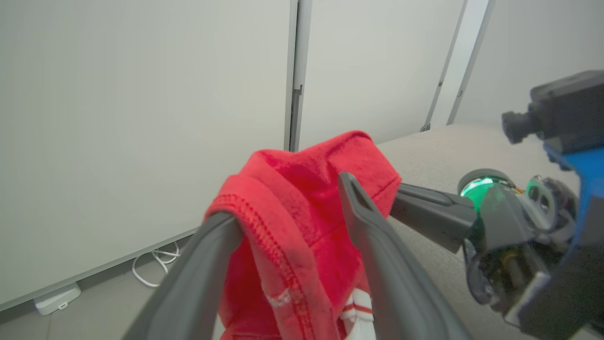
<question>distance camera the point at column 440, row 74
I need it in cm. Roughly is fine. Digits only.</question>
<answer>131</answer>
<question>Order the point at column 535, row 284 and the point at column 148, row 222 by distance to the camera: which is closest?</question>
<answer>point at column 535, row 284</answer>
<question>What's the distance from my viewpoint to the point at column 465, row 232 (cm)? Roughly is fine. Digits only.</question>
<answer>12</answer>
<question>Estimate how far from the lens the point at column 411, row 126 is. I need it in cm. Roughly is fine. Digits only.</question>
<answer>137</answer>
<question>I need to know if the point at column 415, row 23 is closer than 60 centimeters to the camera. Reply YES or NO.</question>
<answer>NO</answer>
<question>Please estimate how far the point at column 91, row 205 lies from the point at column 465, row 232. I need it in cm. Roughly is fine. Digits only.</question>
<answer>71</answer>
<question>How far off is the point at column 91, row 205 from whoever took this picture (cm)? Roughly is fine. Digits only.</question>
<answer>52</answer>
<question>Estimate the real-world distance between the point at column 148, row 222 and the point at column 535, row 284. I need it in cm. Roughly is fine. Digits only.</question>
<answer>76</answer>
